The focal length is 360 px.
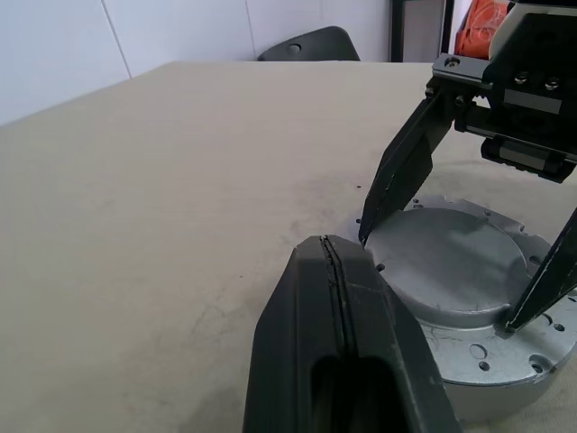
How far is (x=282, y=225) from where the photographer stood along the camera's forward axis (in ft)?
0.734

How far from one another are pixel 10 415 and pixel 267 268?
12.4 centimetres

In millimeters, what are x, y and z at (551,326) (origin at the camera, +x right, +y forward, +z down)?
(91, 119, 37)

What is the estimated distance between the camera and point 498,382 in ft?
0.358

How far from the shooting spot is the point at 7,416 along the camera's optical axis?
137mm

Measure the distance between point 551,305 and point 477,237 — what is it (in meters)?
0.040

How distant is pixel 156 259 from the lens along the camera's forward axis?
0.688ft

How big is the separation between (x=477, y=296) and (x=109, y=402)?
0.147 meters

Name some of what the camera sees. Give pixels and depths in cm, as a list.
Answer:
- motor housing (491,383): 10.9 cm

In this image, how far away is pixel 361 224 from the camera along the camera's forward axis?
0.506ft

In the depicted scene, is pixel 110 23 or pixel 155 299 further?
pixel 110 23

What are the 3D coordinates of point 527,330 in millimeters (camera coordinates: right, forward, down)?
(83, 120, 39)

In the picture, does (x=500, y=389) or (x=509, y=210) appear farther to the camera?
(x=509, y=210)

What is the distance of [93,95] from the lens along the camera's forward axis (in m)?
0.607

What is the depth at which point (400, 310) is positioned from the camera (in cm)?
6.6

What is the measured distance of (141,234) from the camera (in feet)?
0.762

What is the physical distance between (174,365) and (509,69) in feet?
0.583

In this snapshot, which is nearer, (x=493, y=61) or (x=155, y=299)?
(x=493, y=61)
